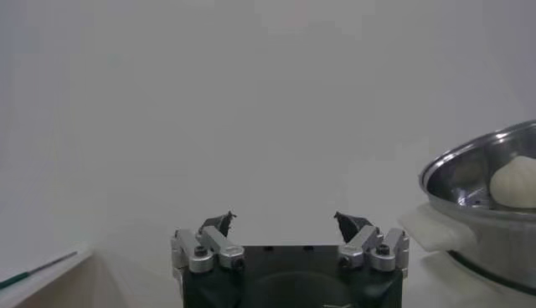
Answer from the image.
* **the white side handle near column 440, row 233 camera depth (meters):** 0.27
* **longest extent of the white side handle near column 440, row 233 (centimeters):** 7
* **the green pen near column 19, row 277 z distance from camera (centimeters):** 61
